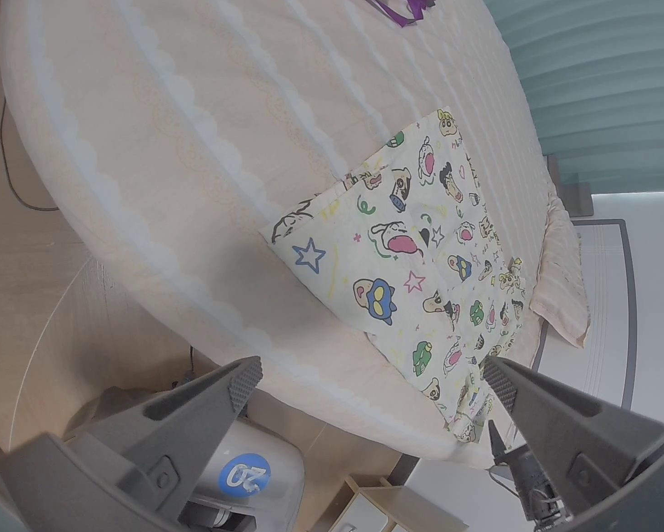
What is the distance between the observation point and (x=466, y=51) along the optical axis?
355 millimetres

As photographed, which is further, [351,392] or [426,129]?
[426,129]

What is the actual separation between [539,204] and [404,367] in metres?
0.956

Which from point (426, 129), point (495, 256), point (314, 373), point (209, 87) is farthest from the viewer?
point (495, 256)

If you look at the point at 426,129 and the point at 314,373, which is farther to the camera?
the point at 426,129

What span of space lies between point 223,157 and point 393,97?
8.28 inches

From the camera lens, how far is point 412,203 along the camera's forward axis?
0.257m

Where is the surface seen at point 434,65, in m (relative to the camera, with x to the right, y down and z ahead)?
(0.157, -0.329, 0.282)

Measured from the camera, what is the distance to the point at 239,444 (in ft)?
1.145

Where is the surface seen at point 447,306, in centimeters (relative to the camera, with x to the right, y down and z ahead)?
(13.9, 5.1, 26.3)

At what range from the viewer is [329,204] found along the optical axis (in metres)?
0.177

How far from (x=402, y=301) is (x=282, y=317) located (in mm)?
129

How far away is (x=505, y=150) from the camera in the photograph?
0.461 m

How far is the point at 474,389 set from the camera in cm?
33.2

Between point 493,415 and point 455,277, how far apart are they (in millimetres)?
551

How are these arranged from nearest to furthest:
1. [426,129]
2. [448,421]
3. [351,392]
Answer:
[351,392], [426,129], [448,421]

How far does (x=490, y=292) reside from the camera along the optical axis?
1.314ft

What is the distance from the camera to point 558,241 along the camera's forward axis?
0.706 m

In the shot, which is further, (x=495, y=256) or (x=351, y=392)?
(x=495, y=256)

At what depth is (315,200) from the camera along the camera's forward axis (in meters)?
0.172

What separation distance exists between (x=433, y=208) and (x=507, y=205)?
0.352 meters

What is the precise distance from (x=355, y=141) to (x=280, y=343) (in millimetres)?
192

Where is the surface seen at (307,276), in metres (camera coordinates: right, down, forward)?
(-0.018, 0.008, 0.179)
